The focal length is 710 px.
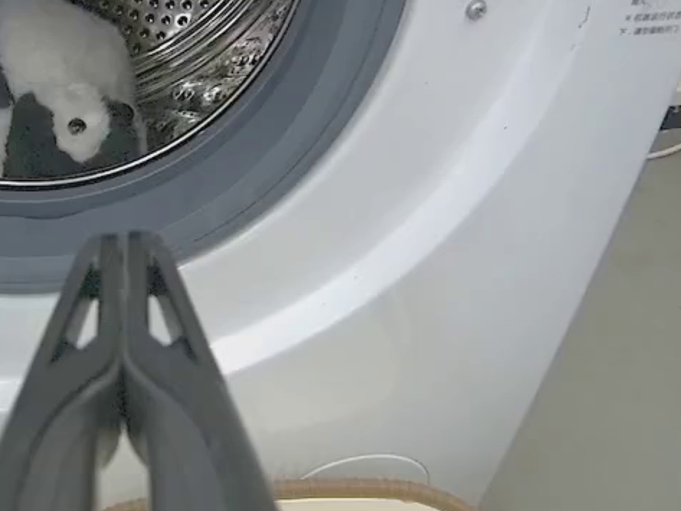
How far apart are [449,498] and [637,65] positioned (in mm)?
282

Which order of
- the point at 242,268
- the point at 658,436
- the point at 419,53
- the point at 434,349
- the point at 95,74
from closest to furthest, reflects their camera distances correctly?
the point at 419,53 < the point at 242,268 < the point at 434,349 < the point at 95,74 < the point at 658,436

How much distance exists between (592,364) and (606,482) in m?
0.14

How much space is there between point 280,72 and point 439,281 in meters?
0.14

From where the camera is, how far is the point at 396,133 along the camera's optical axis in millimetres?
364

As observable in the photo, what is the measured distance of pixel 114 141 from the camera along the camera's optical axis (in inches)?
19.18

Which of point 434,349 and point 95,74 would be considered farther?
point 95,74

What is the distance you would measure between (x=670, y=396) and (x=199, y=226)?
1.959ft

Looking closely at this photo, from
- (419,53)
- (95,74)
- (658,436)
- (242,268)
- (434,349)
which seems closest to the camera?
(419,53)

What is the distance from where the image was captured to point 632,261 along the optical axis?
3.087ft

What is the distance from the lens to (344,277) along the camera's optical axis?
1.351 feet

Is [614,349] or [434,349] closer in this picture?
[434,349]

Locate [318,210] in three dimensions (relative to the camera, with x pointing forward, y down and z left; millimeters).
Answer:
(383, -23, 13)

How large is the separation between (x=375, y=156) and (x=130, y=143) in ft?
0.69

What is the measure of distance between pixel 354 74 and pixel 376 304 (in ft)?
0.45

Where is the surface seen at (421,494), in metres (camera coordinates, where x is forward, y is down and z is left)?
(0.489, 0.153, -0.046)

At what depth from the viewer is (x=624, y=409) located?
77.7cm

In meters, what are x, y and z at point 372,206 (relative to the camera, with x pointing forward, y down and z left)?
(0.389, -0.026, -0.014)

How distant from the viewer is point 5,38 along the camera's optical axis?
510 millimetres

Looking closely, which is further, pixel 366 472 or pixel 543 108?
pixel 366 472

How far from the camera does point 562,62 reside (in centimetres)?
34.5

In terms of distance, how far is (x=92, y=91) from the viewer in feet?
1.65

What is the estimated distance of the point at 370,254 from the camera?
40.7 cm
